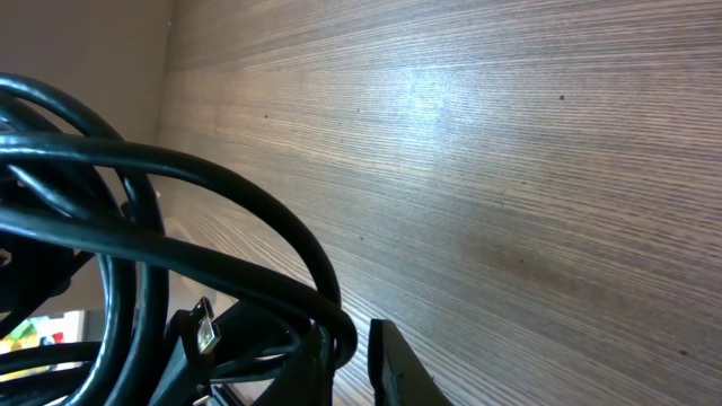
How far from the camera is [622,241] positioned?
8.71 inches

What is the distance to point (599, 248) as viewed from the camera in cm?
22.9

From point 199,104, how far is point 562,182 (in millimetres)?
578

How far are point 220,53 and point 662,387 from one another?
0.636 meters

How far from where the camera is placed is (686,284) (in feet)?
0.660

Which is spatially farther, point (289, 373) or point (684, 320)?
point (684, 320)

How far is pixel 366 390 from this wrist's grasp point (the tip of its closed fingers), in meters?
0.300

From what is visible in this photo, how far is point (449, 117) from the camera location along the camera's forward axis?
0.994 ft

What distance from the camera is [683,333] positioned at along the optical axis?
201 mm

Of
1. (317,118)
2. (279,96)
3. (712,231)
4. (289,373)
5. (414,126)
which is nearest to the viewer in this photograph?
(289,373)

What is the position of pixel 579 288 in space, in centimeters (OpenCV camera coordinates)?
(14.4, 5.6, 23.6)

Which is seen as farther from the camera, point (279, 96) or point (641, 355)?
point (279, 96)

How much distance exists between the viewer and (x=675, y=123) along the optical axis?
0.207m

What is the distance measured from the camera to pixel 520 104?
0.265 m

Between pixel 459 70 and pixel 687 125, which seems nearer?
pixel 687 125

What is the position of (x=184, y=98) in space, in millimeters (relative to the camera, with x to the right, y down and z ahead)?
(-315, -189, 664)

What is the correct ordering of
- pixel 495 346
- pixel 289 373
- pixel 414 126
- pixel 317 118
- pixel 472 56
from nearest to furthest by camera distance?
1. pixel 289 373
2. pixel 495 346
3. pixel 472 56
4. pixel 414 126
5. pixel 317 118

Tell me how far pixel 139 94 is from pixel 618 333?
818 millimetres

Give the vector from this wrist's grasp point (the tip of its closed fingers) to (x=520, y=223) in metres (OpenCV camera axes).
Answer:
(0.118, -0.019, 0.167)

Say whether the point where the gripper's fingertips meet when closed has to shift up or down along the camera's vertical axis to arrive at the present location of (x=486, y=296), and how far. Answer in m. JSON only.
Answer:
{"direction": "down", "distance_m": 0.036}

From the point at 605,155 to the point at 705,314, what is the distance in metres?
0.101

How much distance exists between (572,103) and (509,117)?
42mm

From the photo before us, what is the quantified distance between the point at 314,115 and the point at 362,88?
0.075 meters

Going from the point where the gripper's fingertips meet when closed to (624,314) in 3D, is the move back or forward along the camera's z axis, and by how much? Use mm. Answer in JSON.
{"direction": "forward", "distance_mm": 124}

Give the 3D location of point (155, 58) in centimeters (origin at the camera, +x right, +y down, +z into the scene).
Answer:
(-39.8, -28.5, 71.5)

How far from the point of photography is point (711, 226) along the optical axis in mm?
195

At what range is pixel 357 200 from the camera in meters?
0.370
